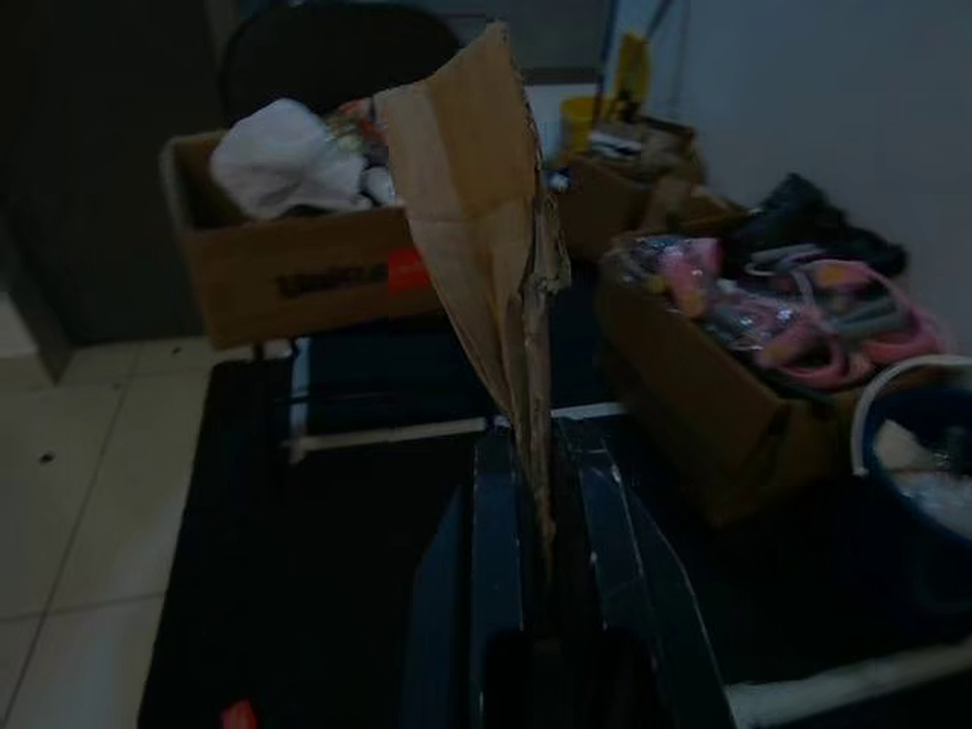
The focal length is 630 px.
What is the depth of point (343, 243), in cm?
81.2
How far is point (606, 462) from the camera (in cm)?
8.6
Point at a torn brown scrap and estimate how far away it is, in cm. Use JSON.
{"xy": [494, 228], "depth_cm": 10.4}
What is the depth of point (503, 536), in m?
0.074
